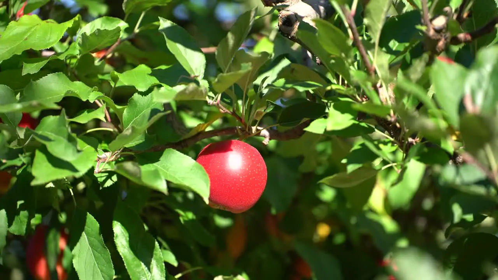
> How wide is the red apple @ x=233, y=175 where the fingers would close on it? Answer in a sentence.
The red apple @ x=233, y=175 has a width of 7.8 centimetres.
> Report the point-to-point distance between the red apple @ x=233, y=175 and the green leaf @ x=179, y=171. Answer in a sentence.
Between the red apple @ x=233, y=175 and the green leaf @ x=179, y=171, the distance is 8.5 centimetres.
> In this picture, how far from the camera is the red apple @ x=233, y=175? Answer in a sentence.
The range from the camera to the red apple @ x=233, y=175 is 80.9 centimetres.
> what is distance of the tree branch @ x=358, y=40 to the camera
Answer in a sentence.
Relative to the camera, the tree branch @ x=358, y=40 sits at a depth of 72.7 centimetres.
